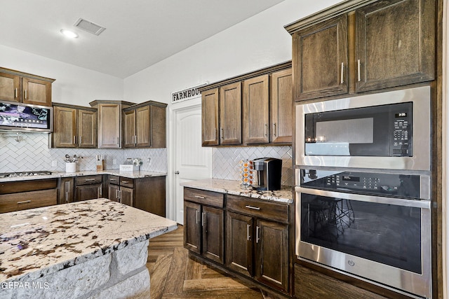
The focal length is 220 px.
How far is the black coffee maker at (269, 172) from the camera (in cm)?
226.6
